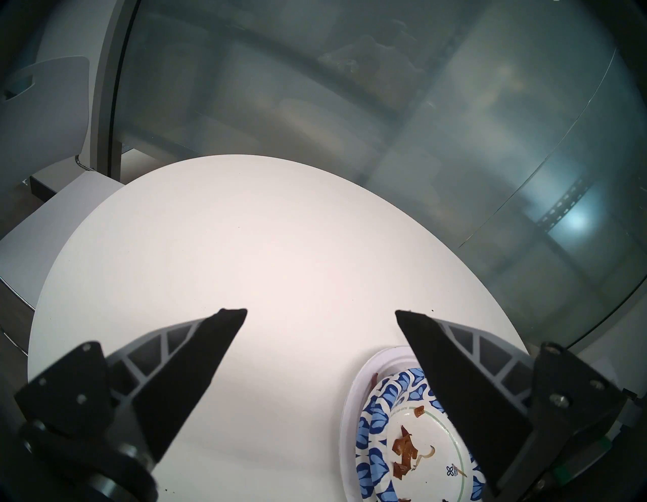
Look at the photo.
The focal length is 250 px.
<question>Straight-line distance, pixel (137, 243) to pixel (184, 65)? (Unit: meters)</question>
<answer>Around 0.682 m</answer>
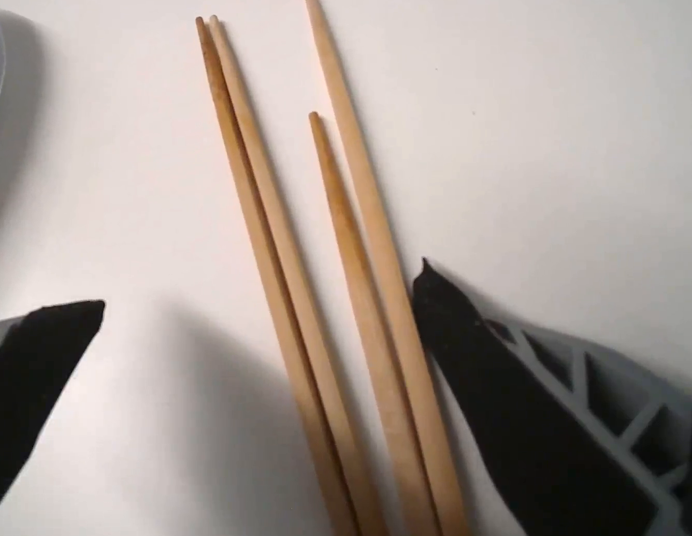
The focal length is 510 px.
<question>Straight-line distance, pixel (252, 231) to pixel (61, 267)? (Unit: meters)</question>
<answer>Around 0.070 m</answer>
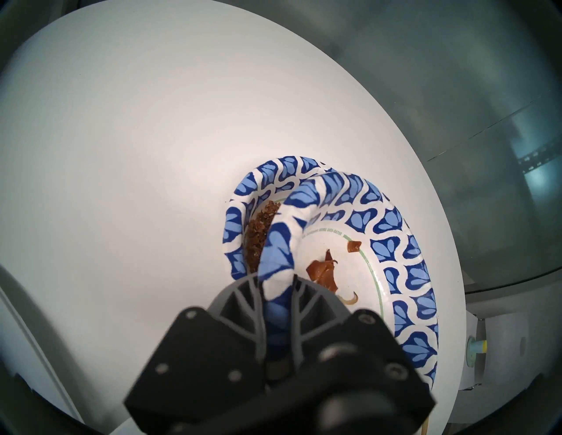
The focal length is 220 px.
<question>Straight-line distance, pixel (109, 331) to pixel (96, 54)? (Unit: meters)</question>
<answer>Around 0.282 m</answer>
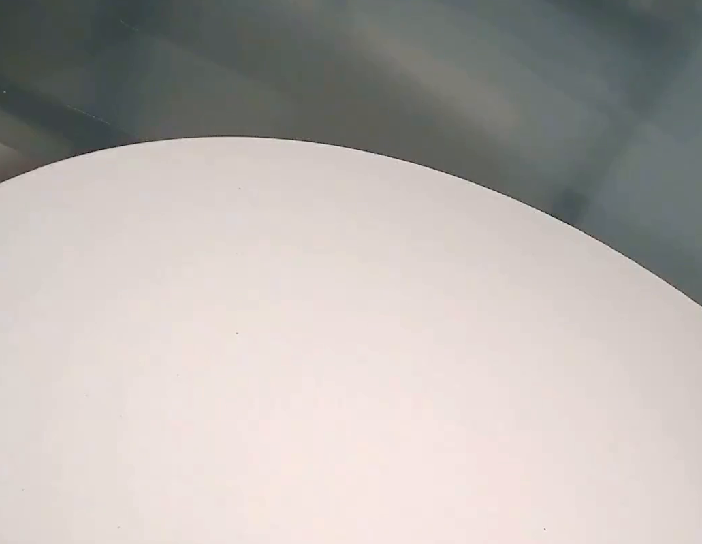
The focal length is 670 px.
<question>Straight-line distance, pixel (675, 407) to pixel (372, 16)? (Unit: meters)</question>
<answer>Around 0.540 m</answer>
